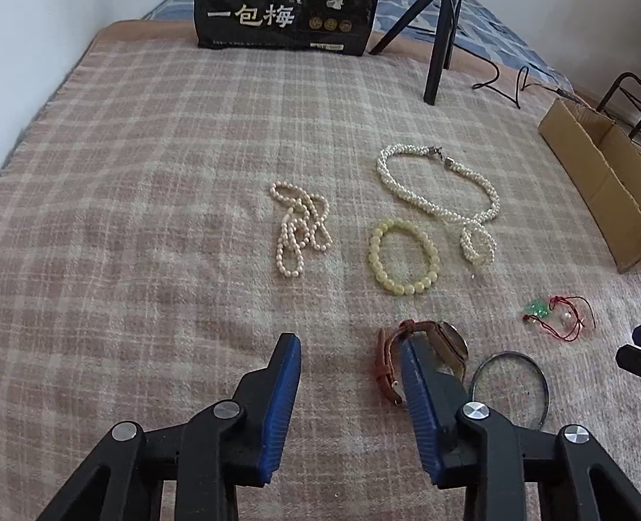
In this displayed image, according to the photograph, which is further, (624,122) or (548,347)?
(624,122)

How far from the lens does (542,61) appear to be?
2.310ft

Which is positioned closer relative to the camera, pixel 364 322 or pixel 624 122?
pixel 364 322

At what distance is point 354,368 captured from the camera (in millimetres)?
200

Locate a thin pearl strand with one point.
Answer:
(298, 229)

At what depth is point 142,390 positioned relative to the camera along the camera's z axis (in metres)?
0.171

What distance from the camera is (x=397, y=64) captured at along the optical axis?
1.377 feet

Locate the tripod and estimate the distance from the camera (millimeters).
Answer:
(447, 10), 318 millimeters

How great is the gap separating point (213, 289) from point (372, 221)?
0.127m

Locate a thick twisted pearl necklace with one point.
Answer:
(440, 190)

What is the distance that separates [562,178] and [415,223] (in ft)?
0.821

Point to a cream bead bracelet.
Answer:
(404, 257)

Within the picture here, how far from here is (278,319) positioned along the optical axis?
20.9 cm

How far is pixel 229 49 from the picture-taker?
1.249 feet

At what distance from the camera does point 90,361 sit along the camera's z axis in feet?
0.564

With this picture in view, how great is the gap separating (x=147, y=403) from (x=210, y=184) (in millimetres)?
164

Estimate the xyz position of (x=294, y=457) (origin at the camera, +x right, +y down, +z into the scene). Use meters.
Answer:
(-0.016, 0.108, 0.169)

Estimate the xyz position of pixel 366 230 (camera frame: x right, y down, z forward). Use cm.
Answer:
(3.4, -2.2, 25.6)

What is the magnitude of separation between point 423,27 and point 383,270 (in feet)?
2.154

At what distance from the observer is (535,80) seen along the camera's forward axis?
0.527 m
